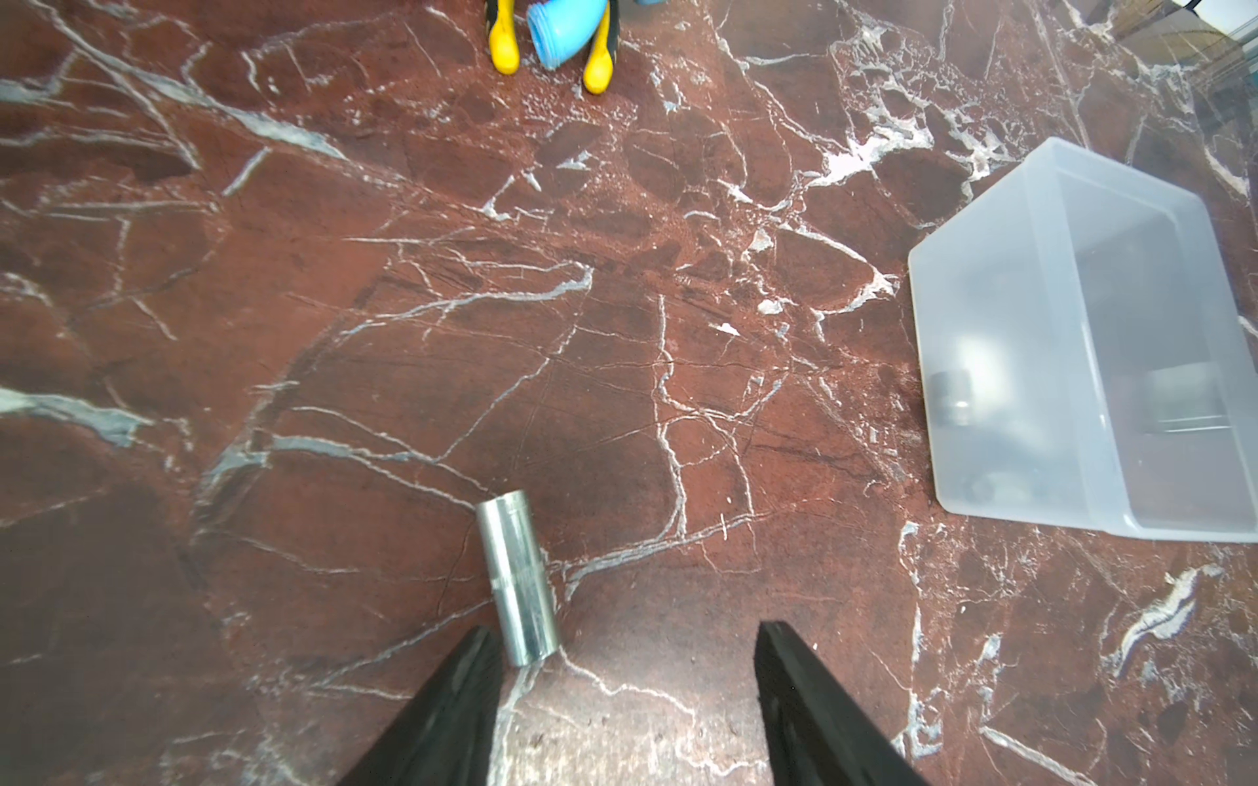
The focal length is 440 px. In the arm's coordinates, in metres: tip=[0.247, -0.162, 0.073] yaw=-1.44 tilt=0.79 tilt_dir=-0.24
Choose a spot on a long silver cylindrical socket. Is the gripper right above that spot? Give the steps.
Long silver cylindrical socket: pixel (513, 555)
Going straight down, the gripper lands at: (565, 592)
Gap right in the image ≈ -0.020 m
Gap up in the image ≈ 0.014 m
Image right, in the arm's axes = (cos(yaw), sin(yaw)) = (cos(-1.44), sin(-1.44)) = (0.130, -0.991)
Image up, in the arm's axes = (-sin(yaw), cos(yaw)) = (0.991, 0.130)
Move = gap right × image right + gap up × image up = -0.020 × (0.130, -0.991) + 0.014 × (0.991, 0.130) = (0.011, 0.022) m
Goal = tip + move = (0.247, -0.162) + (0.011, 0.022) = (0.258, -0.140) m
Length of the move = √(0.011² + 0.022²) = 0.025 m
Lined up (within 0.02 m)? 0.025 ≥ 0.02, so no
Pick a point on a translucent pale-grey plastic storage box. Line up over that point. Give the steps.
Translucent pale-grey plastic storage box: pixel (1089, 380)
Going straight down, the gripper lands at: (565, 592)
Gap right in the image ≈ 0.166 m
Gap up in the image ≈ 0.067 m
Image right, in the arm's axes = (cos(yaw), sin(yaw)) = (cos(-1.44), sin(-1.44)) = (0.130, -0.991)
Image up, in the arm's axes = (-sin(yaw), cos(yaw)) = (0.991, 0.130)
Move = gap right × image right + gap up × image up = 0.166 × (0.130, -0.991) + 0.067 × (0.991, 0.130) = (0.088, -0.156) m
Goal = tip + move = (0.247, -0.162) + (0.088, -0.156) = (0.335, -0.318) m
Length of the move = √(0.088² + (-0.156)²) = 0.179 m
Lined up before the move (within 0.02 m)? 0.179 ≥ 0.02, so no
